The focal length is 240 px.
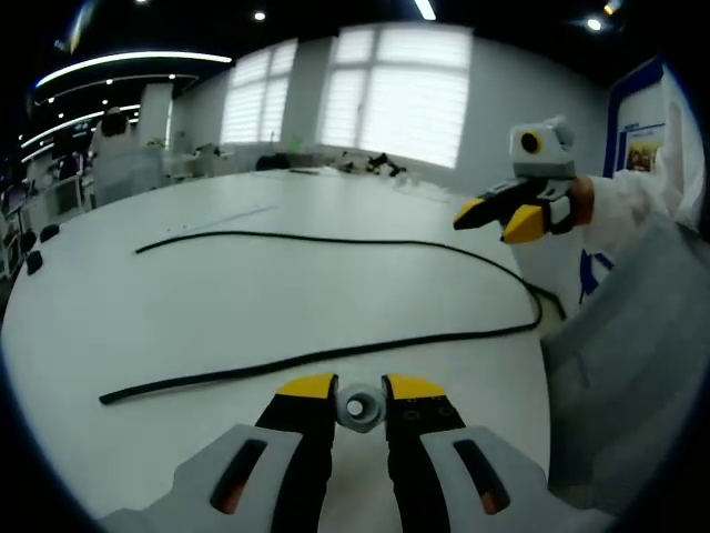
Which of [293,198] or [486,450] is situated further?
[293,198]

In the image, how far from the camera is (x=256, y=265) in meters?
0.287

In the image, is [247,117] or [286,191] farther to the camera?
[247,117]

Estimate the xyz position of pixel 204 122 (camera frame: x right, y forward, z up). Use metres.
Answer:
(-2.957, 3.141, 2.798)

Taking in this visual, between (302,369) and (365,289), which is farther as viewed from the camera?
(365,289)

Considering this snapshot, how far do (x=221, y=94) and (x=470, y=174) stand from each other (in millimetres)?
4213

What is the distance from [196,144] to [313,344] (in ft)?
17.187

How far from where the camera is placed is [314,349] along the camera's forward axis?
187 mm

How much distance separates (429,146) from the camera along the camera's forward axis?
205.0 cm

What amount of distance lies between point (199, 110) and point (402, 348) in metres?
5.419

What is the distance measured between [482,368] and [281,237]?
345 mm

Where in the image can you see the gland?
[357, 408]

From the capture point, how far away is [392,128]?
6.972 feet

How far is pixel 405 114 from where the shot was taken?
200.7 cm

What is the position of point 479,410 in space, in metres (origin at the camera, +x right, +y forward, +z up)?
(0.098, 0.145, -0.115)

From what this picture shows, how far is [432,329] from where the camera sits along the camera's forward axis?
23.3 centimetres

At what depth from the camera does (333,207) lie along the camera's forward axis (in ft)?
1.963

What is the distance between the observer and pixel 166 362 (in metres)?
0.131
